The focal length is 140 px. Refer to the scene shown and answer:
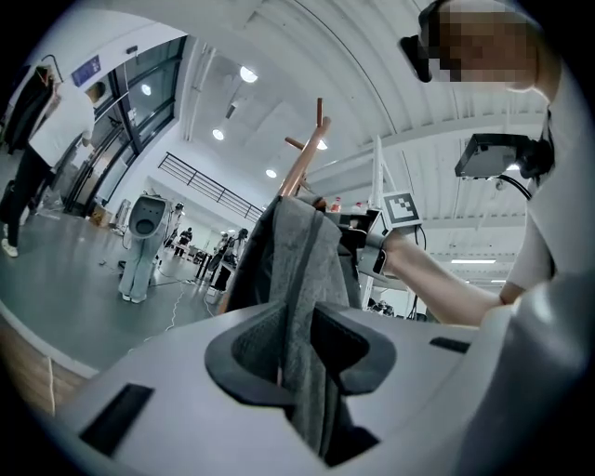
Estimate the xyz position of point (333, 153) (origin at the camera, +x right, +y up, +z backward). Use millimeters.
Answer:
(472, 1072, -1664)

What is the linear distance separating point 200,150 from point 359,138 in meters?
5.48

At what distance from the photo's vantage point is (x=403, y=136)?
3.332 ft

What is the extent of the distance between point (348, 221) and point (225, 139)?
549.8 centimetres

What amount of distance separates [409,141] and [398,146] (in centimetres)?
12.3

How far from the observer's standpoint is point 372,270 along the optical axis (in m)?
0.22

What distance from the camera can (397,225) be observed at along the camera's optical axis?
190 mm

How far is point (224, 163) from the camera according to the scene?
490.4 cm

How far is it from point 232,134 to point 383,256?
17.208 feet

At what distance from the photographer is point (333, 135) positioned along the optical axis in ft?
4.59

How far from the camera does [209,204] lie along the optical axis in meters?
4.71

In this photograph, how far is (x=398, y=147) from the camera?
3.583 ft

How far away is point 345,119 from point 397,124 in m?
0.53

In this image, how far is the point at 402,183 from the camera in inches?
65.70

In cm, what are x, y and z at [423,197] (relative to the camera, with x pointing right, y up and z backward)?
(196.0, 59.0, -171.3)

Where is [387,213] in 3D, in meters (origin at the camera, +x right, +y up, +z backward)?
(0.143, 0.035, -0.201)

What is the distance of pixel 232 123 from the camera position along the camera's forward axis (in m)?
3.27

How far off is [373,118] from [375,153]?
99.2cm
